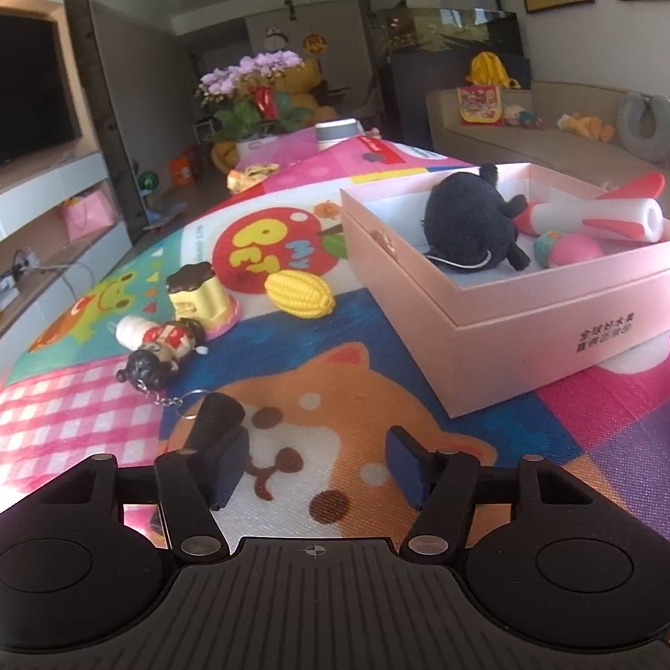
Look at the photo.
Would a person facing the camera need to reach to their left to get the black plush toy at <467, 222>?
yes
Suppose the white-and-red rocket gets carried past the yellow corn toy at <297, 294> to its far side. Would it go right or left across the image?
left
In a mirror-image copy of the picture, is the yellow corn toy at <297, 294> farther left than the white-and-red rocket?
no
